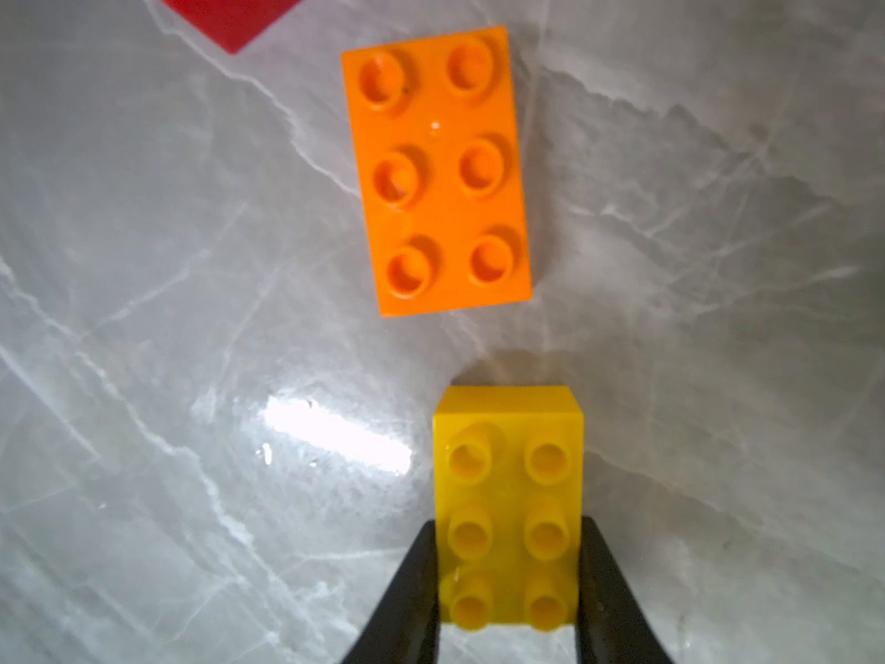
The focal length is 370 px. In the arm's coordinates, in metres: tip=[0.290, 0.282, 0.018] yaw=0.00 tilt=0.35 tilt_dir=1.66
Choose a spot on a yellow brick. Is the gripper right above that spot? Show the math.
Yellow brick: pixel (509, 459)
Going straight down, the gripper lands at: (495, 543)
Offset right in the picture ≈ 0.003 m
Offset up in the picture ≈ 0.026 m
Picture right, in the arm's axes = (cos(yaw), sin(yaw)) = (cos(0.00), sin(0.00)) = (1.000, 0.000)
Picture up, in the arm's axes = (-sin(yaw), cos(yaw)) = (0.000, 1.000)
Move = offset right × picture right + offset up × picture up = 0.003 × (1.000, 0.000) + 0.026 × (0.000, 1.000) = (0.003, 0.026) m
Goal = tip + move = (0.290, 0.282) + (0.003, 0.026) = (0.293, 0.308) m
Distance to move = √(0.003² + 0.026²) = 0.026 m
Lined up (within 0.02 m)? 0.026 ≥ 0.02, so no
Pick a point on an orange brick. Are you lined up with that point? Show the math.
Orange brick: pixel (436, 172)
Going straight down, the gripper lands at: (495, 543)
Offset right in the picture ≈ -0.012 m
Offset up in the picture ≈ 0.081 m
Picture right, in the arm's axes = (cos(yaw), sin(yaw)) = (cos(0.00), sin(0.00)) = (1.000, 0.000)
Picture up, in the arm's axes = (-sin(yaw), cos(yaw)) = (0.000, 1.000)
Move = offset right × picture right + offset up × picture up = -0.012 × (1.000, 0.000) + 0.081 × (0.000, 1.000) = (-0.012, 0.081) m
Goal = tip + move = (0.290, 0.282) + (-0.012, 0.081) = (0.278, 0.363) m
Distance to move = √((-0.012)² + 0.081²) = 0.082 m
Lined up (within 0.02 m)? 0.082 ≥ 0.02, so no
